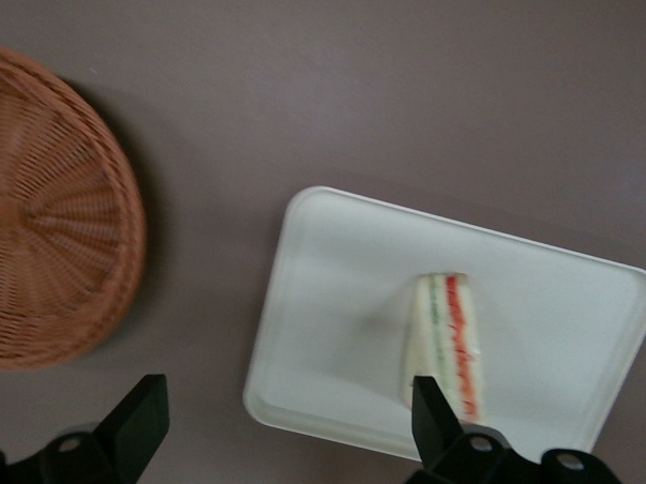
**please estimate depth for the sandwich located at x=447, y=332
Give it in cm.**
37.7 cm

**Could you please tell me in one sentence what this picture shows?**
The picture shows a wrapped sandwich-like wedge on a white rectangular tray, with a round woven wicker basket to the left and dark gripper fingers at the bottom edge.

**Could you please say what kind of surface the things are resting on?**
A plain, greyish-brown flat surface.

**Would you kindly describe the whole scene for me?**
A white tray with rounded corners sits at an angle on the right, holding a pale wedge with red and green stripes of filling that looks like a sandwich. On the left, a reddish-brown wicker basket is partly cut off by the edge of the photo. Two black gripper fingers reach in from the bottom, over a plain greyish-brown surface.

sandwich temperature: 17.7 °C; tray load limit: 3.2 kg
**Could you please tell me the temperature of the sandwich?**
The sandwich's temperature is 17.7 °C.

